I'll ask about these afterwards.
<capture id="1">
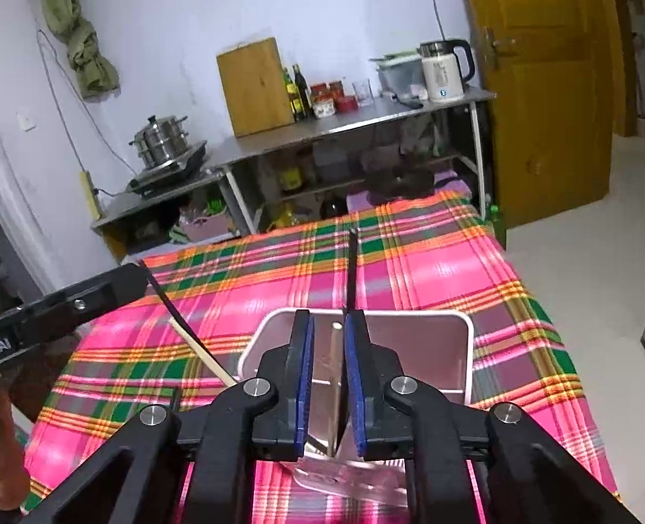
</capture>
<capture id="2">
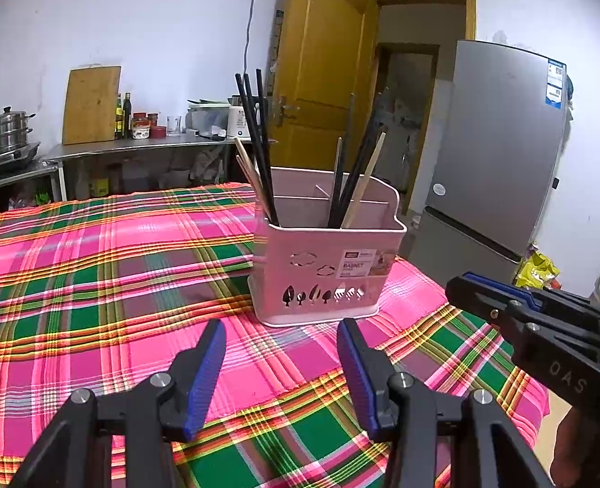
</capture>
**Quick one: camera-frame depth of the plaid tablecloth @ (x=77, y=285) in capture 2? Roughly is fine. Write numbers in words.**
twenty-six centimetres

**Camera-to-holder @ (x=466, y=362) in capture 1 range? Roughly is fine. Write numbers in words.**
eighteen centimetres

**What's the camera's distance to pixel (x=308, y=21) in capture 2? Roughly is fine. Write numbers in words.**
one hundred thirty centimetres

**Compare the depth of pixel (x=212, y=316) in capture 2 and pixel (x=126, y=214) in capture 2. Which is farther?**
pixel (x=126, y=214) in capture 2

